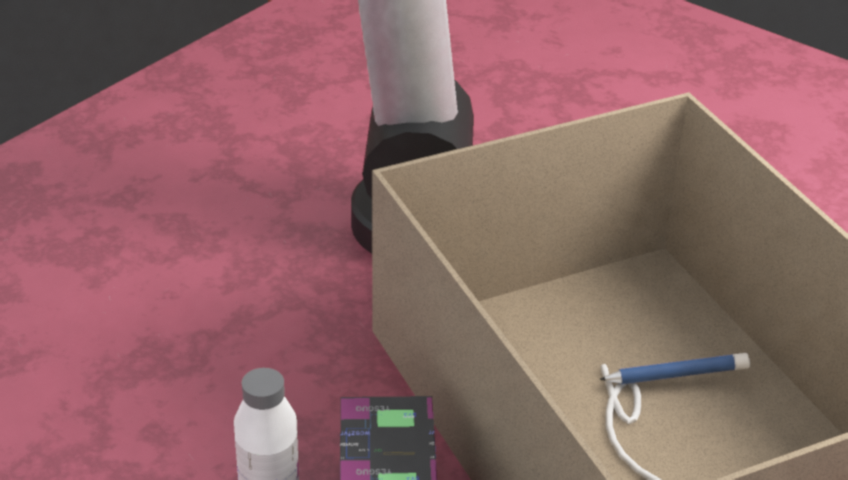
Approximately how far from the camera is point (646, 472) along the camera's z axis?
116.7 centimetres

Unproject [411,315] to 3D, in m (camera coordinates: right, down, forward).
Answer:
(-0.010, 0.060, 1.202)

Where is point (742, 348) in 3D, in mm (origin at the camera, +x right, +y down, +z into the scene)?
(274, 93, 1294)

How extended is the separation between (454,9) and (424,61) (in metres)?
0.503

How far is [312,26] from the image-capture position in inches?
67.95

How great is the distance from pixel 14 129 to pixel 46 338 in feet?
4.804

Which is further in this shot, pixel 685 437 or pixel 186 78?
pixel 186 78

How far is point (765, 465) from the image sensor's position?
0.953m

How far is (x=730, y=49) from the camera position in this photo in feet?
5.593

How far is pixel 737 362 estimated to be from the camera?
124.1 centimetres

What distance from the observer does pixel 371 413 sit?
44.06 inches

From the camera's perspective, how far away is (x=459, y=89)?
1382 mm

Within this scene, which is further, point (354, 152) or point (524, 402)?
point (354, 152)

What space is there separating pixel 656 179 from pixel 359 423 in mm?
396

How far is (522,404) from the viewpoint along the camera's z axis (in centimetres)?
103.6

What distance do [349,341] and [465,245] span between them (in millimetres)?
130

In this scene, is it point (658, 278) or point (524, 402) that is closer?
point (524, 402)

